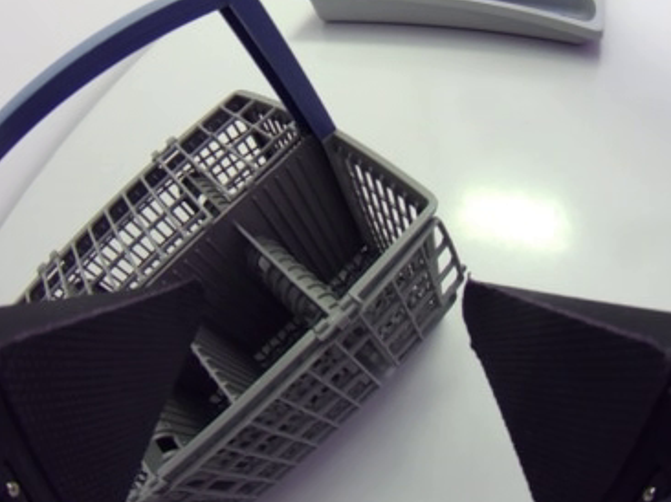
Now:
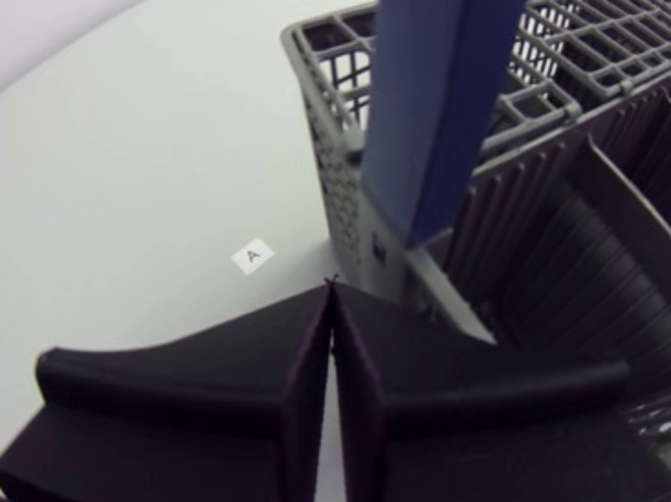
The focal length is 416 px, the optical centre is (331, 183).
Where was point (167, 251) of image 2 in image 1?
hidden
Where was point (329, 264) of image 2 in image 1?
hidden
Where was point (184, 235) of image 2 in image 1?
hidden
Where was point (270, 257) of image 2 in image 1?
hidden
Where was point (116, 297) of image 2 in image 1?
hidden
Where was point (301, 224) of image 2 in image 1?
hidden
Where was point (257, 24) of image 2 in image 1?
[78, 211]
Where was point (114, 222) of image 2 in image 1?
hidden
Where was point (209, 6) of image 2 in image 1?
[52, 199]
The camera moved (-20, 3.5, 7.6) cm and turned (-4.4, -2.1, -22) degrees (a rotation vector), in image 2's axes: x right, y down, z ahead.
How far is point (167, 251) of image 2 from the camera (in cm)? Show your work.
Match in image 1: hidden, so can't triangulate
Depth by eye ≈ 21.4 cm
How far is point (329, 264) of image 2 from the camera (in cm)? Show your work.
Match in image 1: hidden, so can't triangulate
Depth by eye ≈ 20.3 cm
